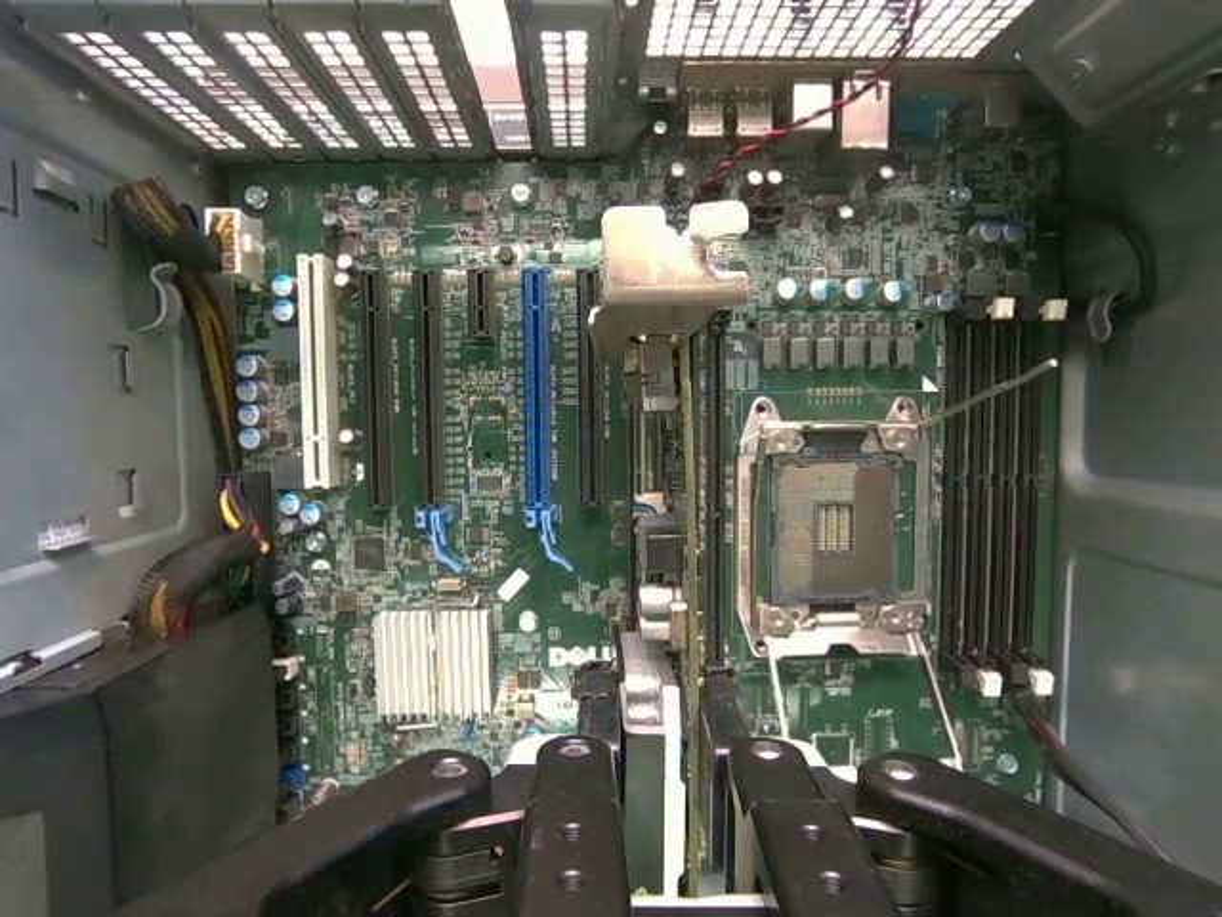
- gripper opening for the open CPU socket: 8 centimetres
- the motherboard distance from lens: 29 centimetres
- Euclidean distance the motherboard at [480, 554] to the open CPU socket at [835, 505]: 14 centimetres
